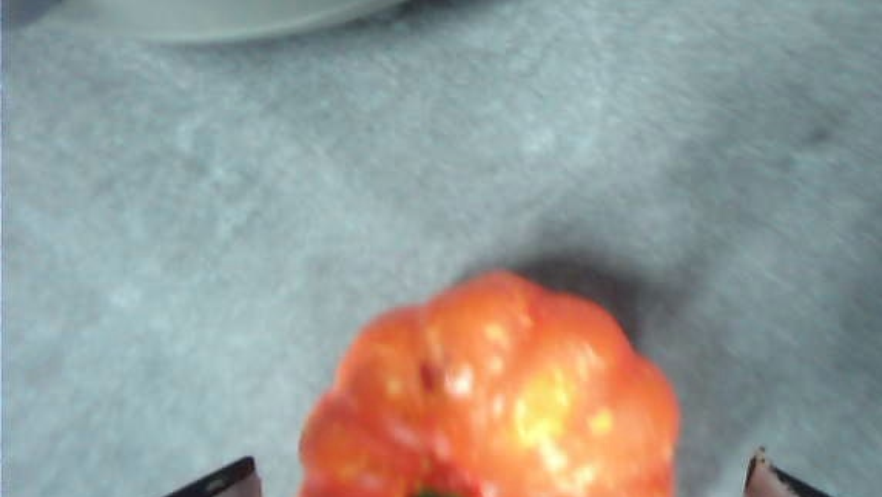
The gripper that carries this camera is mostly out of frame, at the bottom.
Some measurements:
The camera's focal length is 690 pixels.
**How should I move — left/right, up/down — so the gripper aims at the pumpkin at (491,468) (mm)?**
I'd say 3 mm to the left and 3 mm up.

